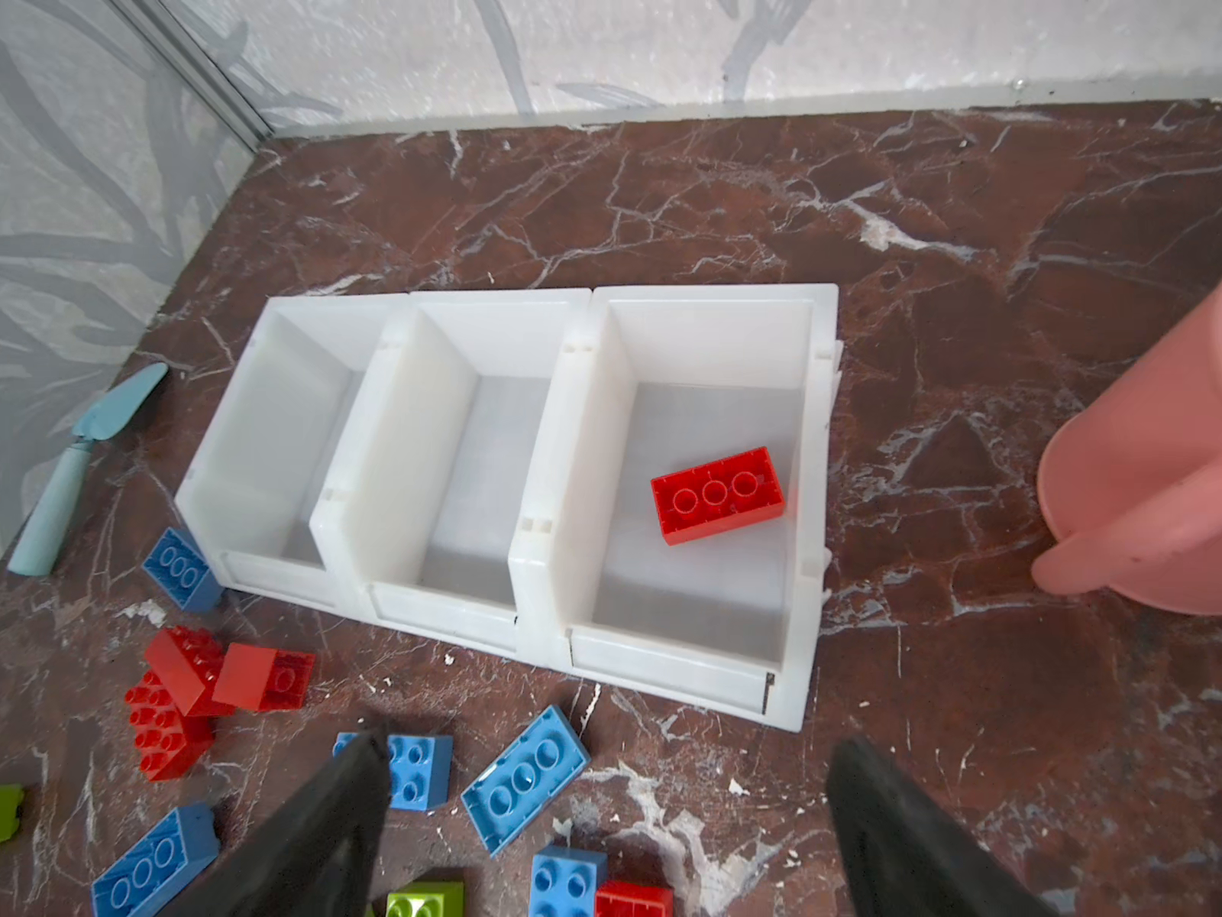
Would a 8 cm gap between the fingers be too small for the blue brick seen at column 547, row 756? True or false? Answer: False
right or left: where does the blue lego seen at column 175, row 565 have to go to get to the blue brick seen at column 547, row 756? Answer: Right
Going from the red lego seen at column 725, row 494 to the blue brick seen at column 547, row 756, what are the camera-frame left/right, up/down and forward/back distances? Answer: 9.4 cm left, 12.7 cm down, 0.7 cm back
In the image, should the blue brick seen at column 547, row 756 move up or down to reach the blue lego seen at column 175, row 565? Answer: Up
